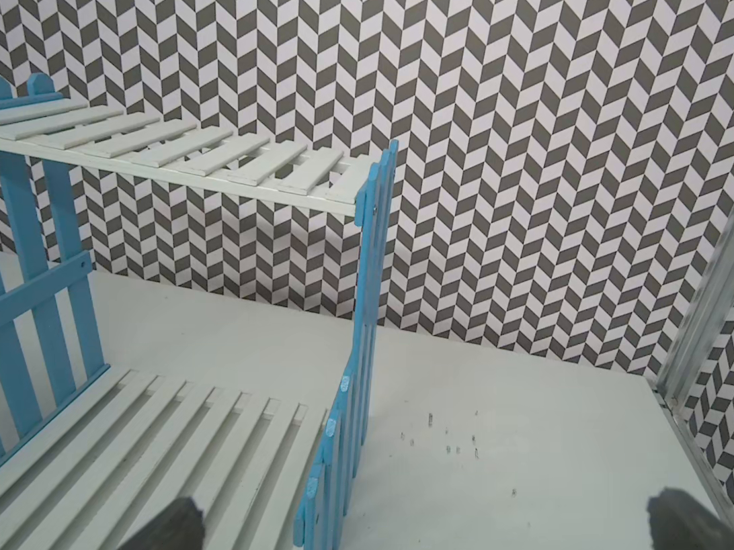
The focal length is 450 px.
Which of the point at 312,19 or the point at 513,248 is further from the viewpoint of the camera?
the point at 513,248

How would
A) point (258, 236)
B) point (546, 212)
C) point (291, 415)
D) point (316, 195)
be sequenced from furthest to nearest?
point (258, 236) > point (546, 212) > point (291, 415) > point (316, 195)

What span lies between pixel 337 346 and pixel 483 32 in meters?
0.411

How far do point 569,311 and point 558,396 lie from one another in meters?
0.113

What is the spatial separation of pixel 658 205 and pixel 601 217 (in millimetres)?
67

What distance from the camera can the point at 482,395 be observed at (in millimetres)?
572

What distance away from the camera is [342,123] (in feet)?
1.844

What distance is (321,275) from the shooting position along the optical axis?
660 millimetres

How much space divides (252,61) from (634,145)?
47.1cm

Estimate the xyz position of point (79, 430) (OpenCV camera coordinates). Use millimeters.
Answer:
(-272, 137, 452)

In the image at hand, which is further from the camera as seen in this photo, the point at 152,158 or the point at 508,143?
the point at 508,143

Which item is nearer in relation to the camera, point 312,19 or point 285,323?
point 312,19

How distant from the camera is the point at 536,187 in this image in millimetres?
558

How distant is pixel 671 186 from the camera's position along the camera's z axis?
0.530m

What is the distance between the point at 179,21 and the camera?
1.767ft

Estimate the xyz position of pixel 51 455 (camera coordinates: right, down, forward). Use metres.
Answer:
(-0.279, 0.148, 0.424)

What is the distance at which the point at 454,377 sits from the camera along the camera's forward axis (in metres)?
0.597

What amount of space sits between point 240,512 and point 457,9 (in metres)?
0.516

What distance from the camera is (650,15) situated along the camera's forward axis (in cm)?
45.8

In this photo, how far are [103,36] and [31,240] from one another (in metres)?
0.299

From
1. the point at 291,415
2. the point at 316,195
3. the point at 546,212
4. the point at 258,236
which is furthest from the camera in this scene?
the point at 258,236

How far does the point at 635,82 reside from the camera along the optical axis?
0.489 meters

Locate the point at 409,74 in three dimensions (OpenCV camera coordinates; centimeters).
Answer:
(5.3, -22.5, 52.4)
